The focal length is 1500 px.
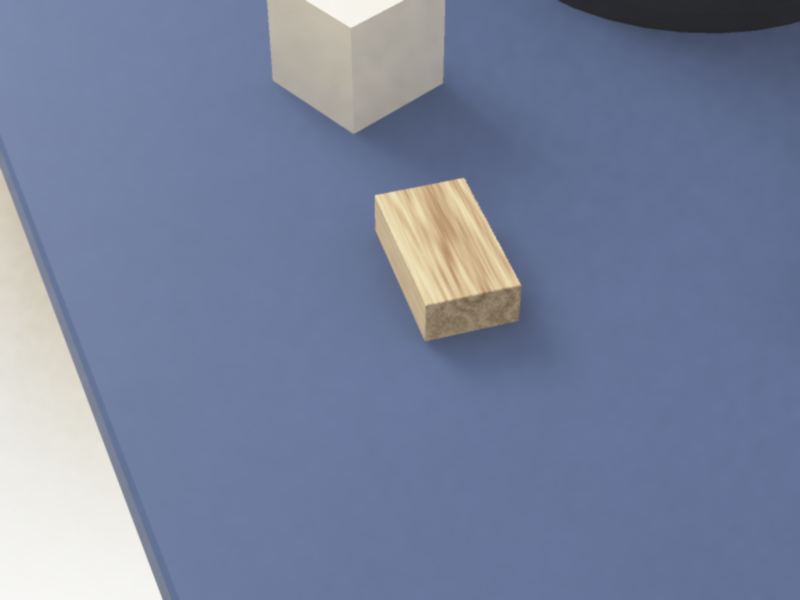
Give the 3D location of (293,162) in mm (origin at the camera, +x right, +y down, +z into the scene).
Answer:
(-43, -56, 605)

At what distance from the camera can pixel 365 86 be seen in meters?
0.607

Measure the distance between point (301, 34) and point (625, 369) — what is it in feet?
0.653

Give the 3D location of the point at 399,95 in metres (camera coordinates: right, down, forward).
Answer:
(0.000, -0.086, 0.627)

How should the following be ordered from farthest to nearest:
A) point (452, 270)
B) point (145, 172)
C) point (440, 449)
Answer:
point (145, 172)
point (452, 270)
point (440, 449)

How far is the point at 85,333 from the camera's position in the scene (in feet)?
1.753

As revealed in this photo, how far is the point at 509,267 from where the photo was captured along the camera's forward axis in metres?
0.533

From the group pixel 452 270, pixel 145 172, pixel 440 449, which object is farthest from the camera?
pixel 145 172

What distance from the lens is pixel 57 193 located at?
0.590 meters

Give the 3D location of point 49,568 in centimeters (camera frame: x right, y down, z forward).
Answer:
(-36.6, 28.0, 156.1)

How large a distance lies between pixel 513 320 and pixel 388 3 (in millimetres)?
145

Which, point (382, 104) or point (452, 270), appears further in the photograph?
point (382, 104)

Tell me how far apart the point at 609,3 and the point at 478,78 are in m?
0.076

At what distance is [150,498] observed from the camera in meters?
0.481

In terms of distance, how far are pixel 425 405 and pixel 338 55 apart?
16.4cm

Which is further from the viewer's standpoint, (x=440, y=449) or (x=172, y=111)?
(x=172, y=111)

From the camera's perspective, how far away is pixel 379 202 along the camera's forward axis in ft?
1.833

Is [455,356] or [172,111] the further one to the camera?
[172,111]

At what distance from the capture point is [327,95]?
61.9cm

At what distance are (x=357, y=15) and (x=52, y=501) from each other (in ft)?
3.761

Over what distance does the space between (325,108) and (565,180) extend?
106 millimetres

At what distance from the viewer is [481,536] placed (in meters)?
0.470

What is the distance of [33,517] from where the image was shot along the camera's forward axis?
1609mm
